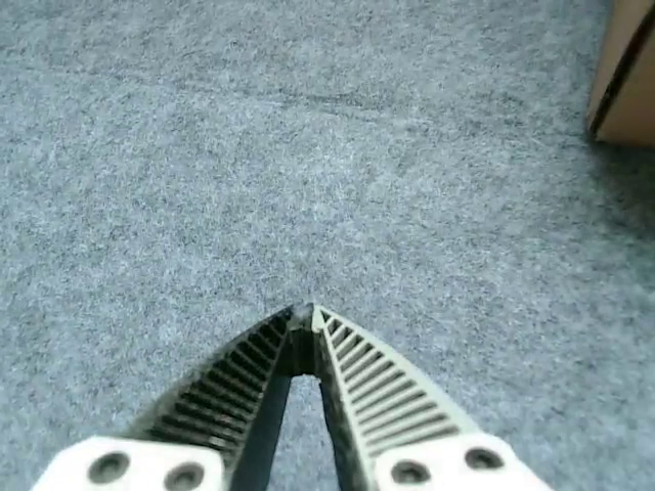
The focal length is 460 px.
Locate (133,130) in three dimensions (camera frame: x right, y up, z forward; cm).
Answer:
(-10.8, 6.3, 26.8)

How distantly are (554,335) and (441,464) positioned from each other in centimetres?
13.6

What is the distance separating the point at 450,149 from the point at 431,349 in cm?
10.1

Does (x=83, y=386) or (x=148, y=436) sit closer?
(x=148, y=436)

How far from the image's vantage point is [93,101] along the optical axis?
11.15 inches

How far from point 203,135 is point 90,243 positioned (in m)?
0.082

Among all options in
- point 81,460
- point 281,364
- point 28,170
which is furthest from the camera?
point 28,170

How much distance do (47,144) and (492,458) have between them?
288mm

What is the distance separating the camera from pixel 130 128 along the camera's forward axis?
0.270 metres

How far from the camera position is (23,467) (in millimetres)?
198

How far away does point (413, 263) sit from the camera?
211 millimetres

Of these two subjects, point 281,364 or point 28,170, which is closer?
point 281,364

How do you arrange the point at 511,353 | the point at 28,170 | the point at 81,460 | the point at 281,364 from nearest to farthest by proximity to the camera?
the point at 81,460 < the point at 281,364 < the point at 511,353 < the point at 28,170

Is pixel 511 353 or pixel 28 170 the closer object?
pixel 511 353

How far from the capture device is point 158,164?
0.256 metres

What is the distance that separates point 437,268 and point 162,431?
151 mm

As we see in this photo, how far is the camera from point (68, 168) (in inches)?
10.38

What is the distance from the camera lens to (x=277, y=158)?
0.807 feet

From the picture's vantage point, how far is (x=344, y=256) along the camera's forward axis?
0.717ft

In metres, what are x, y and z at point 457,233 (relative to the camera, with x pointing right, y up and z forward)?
(0.063, 0.003, 0.213)

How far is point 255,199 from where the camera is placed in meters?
0.238

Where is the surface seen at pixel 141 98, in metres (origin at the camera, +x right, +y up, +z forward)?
(-0.107, 0.084, 0.279)

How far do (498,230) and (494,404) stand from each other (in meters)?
0.076
